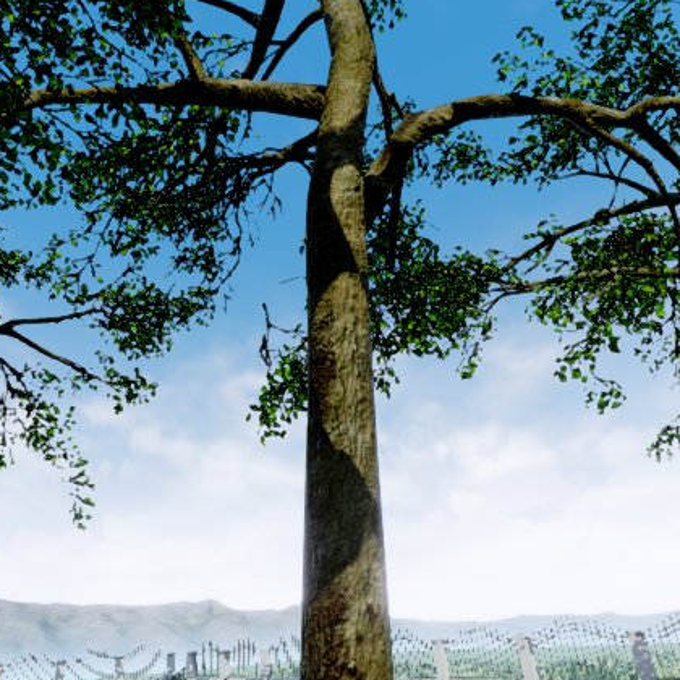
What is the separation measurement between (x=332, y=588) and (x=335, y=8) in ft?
27.6

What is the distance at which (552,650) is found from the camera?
6328 centimetres

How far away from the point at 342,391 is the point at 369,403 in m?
0.35

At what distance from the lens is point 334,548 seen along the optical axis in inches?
181

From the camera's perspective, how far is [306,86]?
8364mm

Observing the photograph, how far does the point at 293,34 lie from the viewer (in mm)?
13617

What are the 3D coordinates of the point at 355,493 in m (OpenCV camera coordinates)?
(0.13, 1.49, 4.86)

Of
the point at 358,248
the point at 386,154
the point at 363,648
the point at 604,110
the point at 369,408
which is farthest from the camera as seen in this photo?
the point at 604,110

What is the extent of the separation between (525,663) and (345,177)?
1634cm

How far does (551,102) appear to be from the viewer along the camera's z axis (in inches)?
414

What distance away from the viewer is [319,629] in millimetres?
4327

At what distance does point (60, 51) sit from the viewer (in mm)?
7851

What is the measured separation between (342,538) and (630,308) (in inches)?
441

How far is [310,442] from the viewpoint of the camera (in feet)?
17.1

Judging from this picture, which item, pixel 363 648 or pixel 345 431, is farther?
pixel 345 431

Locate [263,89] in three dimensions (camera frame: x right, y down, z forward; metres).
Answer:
(-1.31, -3.96, 8.92)

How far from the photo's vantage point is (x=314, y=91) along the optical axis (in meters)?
8.15

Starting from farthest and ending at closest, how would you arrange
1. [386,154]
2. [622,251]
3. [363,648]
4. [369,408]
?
[622,251]
[386,154]
[369,408]
[363,648]

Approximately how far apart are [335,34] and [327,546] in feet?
24.6

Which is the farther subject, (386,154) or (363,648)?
(386,154)

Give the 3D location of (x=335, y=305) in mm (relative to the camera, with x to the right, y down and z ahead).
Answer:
(-76, -337, 5801)

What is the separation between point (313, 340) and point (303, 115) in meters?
4.44
